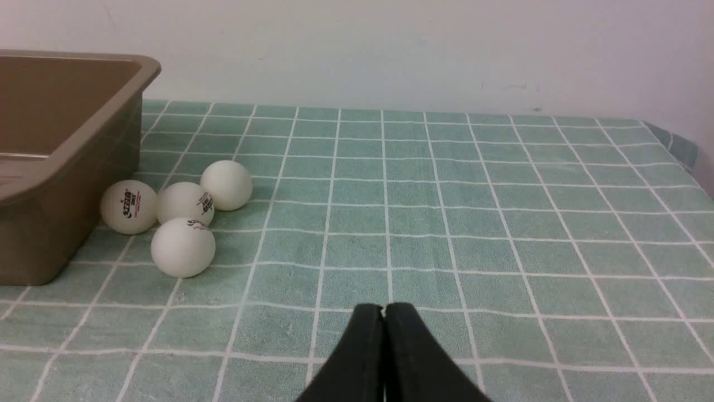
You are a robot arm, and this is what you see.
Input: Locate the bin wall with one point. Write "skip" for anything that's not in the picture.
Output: (33, 234)
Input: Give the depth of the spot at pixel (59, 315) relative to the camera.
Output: 32.2 cm.
